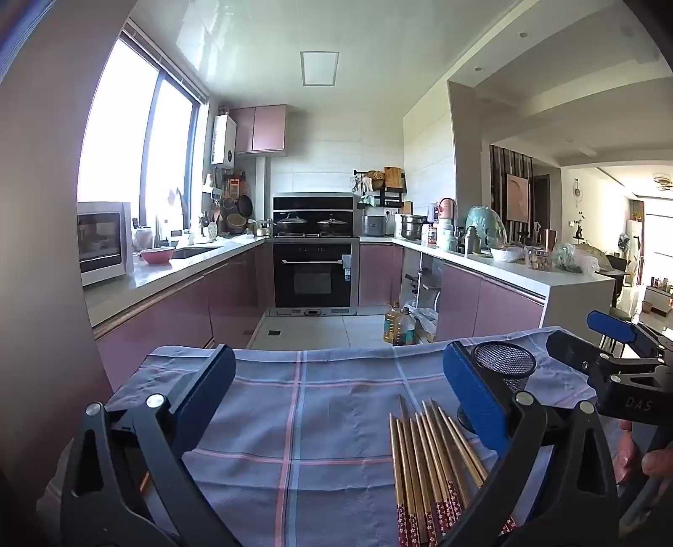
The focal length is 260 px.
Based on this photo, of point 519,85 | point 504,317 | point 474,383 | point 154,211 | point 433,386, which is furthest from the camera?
point 519,85

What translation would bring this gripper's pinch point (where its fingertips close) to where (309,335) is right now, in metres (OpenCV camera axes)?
(-0.250, 0.505, 2.039)

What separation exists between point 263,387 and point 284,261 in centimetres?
214.4

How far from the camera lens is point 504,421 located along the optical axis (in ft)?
0.183

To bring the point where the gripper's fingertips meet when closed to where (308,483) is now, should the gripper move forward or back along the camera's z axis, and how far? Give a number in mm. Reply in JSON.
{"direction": "forward", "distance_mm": 59}

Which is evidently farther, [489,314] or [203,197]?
[203,197]

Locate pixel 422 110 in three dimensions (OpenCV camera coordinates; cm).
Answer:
(84.9, -163.9, 215.1)

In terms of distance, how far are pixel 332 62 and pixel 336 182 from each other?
1.434 m

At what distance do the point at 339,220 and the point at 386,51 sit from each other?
5.842ft

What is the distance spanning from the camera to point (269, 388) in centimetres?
34.8

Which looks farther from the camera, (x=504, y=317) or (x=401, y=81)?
(x=401, y=81)

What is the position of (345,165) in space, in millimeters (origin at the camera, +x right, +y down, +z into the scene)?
(81, -1236, 2835)

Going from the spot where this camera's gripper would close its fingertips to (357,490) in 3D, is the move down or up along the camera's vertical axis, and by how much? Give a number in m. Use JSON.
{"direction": "down", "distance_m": 0.175}

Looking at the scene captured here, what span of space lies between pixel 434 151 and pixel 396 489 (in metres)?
2.428

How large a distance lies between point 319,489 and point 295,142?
3.122m

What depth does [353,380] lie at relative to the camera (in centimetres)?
37.7

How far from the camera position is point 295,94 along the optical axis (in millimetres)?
2143

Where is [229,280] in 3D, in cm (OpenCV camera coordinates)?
(-64.1, 4.9, 141.7)

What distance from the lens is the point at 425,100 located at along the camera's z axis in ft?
6.691

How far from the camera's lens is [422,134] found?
7.425 ft

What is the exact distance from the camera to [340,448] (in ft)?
0.796

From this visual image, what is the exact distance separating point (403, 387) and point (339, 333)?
1.891 m

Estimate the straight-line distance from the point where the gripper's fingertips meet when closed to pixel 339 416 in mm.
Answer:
224

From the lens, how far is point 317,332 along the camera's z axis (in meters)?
2.231

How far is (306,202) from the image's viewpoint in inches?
109.08

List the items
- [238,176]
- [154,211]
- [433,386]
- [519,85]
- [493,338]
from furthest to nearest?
[238,176] → [519,85] → [154,211] → [493,338] → [433,386]
